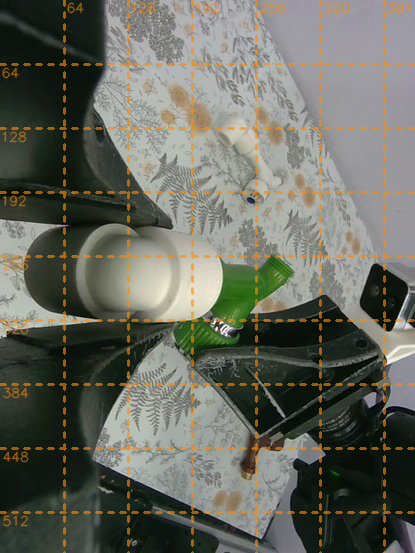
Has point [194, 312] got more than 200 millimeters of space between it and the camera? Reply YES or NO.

NO

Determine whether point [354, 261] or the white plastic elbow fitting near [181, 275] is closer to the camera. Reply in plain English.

Looks like the white plastic elbow fitting near [181, 275].

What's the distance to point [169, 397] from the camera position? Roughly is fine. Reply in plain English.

It's roughly 504 millimeters from the lens.

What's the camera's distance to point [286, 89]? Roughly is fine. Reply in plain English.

That's 617 millimeters.

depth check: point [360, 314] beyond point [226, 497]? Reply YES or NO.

NO

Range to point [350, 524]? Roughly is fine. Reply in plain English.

Its depth is about 261 millimeters.

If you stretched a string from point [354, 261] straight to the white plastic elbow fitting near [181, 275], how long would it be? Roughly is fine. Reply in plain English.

About 779 millimeters.

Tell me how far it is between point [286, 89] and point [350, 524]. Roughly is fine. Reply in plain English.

It's about 651 millimeters.

